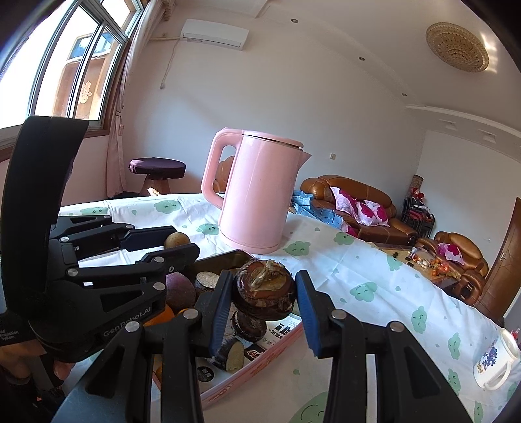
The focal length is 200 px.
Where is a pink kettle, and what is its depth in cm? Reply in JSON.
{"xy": [266, 163], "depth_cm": 34.0}
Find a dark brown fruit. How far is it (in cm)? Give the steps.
Location: (264, 288)
Opposite edges: (235, 278), (294, 300)
Size in the image = √((294 - 235)² + (300 - 278)²) = 63 px
Physical size ≈ 3.6 cm
Depth = focal length × physical size / size in the image = 200 × 3.6 / 63 = 11.4 cm
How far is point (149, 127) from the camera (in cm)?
188.9
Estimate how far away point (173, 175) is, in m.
1.778
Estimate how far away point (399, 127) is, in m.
2.880
